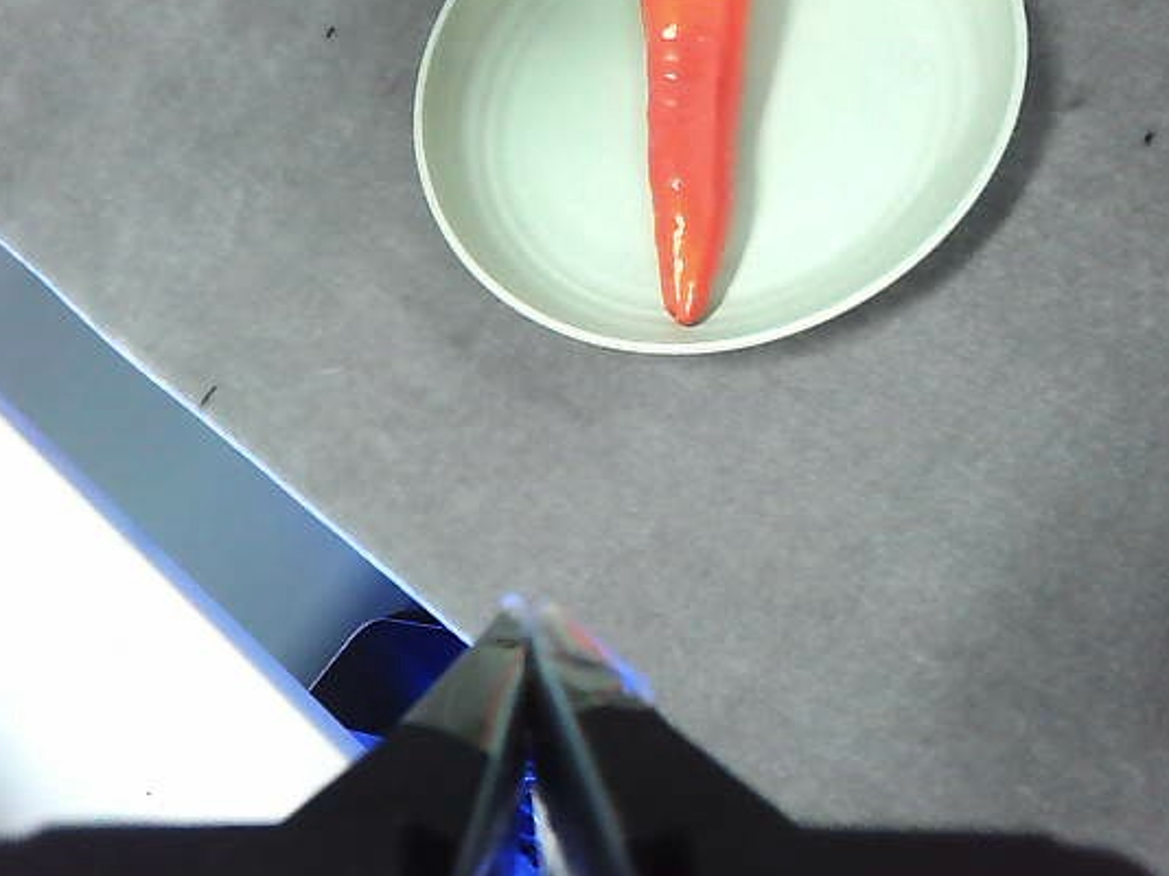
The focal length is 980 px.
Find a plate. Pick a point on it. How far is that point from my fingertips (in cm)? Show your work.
Where the fingertips would meet: at (531, 631), depth ≈ 13.4 cm
Plate: at (887, 40), depth ≈ 33.1 cm
Ahead = object depth − fingertip depth = 33.1 − 13.4 = 19.7 cm
Right of the fingertips ≈ 11.9 cm
Down from the fingertips ≈ -16.0 cm
Total distance = √(ahead² + right² + down²) = √(19.7² + 11.9² + (-16.0)²) = 28.0 cm
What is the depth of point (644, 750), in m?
0.092
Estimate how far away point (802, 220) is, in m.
0.324
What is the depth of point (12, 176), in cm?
42.5
